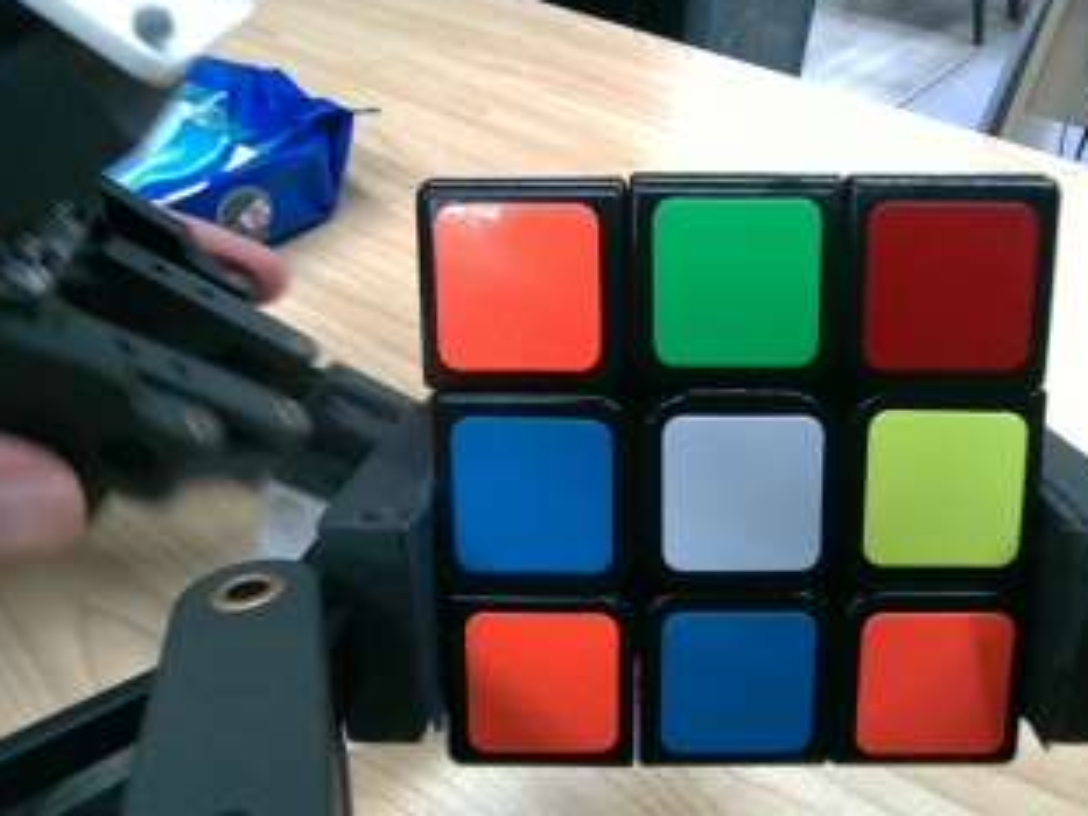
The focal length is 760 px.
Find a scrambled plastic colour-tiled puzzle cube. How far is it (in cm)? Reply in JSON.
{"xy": [736, 348], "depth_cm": 7.3}
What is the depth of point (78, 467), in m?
0.13
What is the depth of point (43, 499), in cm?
12.4
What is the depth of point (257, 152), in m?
0.29
